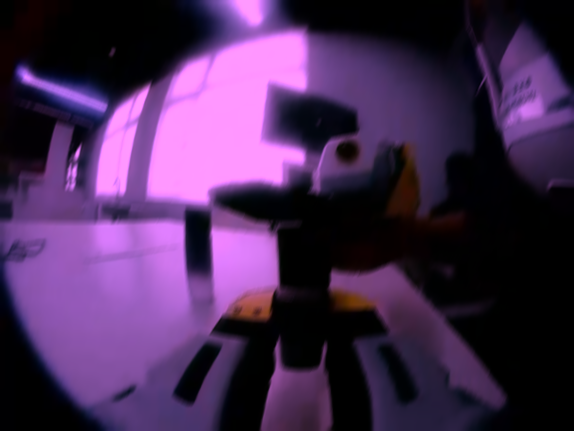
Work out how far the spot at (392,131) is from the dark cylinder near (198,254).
roughly 1353 millimeters
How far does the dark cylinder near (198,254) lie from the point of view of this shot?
roughly 212 millimeters
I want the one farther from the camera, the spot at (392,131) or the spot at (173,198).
the spot at (173,198)
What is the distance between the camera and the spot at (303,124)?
roughly 1000 millimeters
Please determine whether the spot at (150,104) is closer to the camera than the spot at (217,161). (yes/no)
no
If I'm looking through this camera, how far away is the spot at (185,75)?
roughly 1720 millimeters
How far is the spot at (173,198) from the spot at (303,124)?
roughly 1490 millimeters
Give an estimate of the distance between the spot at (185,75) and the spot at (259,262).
roughly 2617 millimeters
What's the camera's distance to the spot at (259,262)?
roughly 425 millimeters
